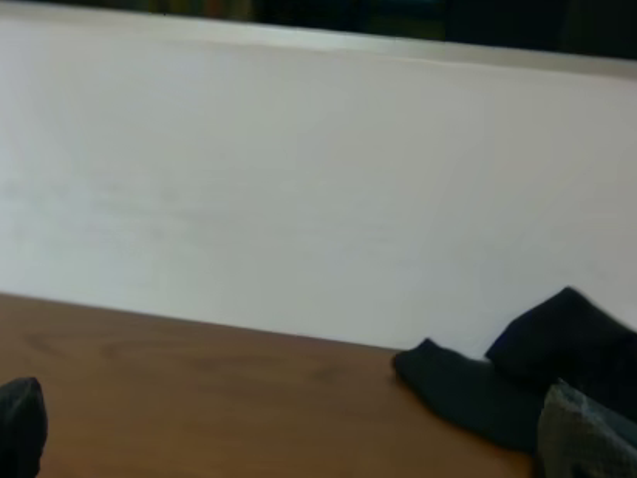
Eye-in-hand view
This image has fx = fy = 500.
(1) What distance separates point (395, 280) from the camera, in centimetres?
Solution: about 62.8 cm
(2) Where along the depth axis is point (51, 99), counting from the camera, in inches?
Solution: about 23.1 in
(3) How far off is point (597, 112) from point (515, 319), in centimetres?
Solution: about 25.7 cm
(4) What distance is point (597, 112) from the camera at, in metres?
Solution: about 0.566 m
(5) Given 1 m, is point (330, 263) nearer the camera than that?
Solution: yep
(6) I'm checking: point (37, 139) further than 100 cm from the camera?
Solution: nope
